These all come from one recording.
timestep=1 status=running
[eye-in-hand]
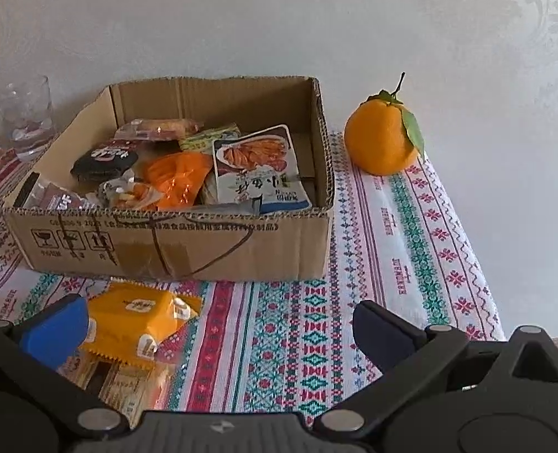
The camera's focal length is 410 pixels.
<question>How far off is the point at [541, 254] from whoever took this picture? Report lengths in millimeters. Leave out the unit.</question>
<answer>628</answer>
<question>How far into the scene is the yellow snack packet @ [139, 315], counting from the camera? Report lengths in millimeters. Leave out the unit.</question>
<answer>223</answer>
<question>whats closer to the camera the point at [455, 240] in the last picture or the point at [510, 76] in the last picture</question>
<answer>point at [455, 240] in the last picture</answer>
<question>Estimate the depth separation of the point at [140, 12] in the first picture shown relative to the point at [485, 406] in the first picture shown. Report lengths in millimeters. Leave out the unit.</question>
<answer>352</answer>
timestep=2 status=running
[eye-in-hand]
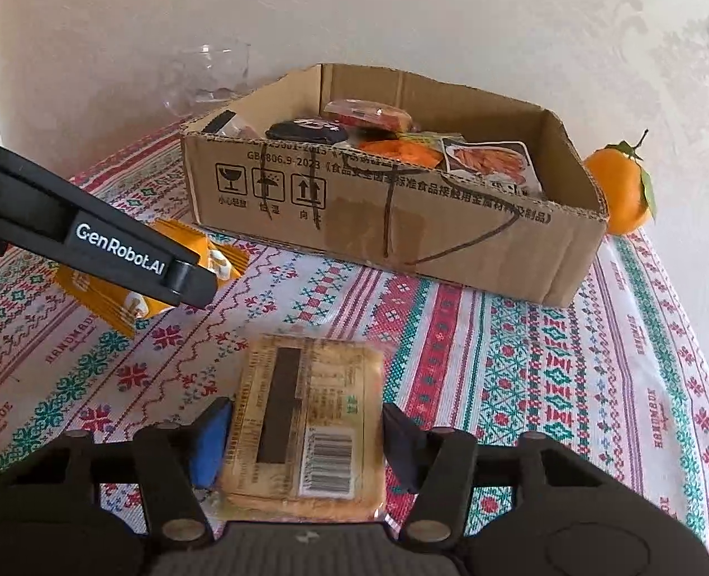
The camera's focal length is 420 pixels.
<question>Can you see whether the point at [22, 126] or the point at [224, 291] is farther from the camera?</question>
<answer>point at [22, 126]</answer>
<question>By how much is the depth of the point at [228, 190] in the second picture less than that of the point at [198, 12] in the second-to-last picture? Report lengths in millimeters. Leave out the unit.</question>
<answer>180</answer>
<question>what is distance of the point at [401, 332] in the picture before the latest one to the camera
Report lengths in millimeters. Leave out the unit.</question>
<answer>103</answer>
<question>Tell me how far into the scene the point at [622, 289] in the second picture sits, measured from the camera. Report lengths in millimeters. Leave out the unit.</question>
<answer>270</answer>
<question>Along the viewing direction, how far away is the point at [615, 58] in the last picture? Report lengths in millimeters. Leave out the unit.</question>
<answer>322</answer>
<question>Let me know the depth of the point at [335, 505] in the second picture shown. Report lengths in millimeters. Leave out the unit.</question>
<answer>104</answer>
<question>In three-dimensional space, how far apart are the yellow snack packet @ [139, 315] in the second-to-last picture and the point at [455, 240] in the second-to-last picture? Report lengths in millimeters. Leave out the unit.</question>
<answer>275</answer>
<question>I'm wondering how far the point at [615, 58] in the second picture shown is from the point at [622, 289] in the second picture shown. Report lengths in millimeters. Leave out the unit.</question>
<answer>255</answer>
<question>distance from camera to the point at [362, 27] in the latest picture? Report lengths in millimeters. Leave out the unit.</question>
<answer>383</answer>
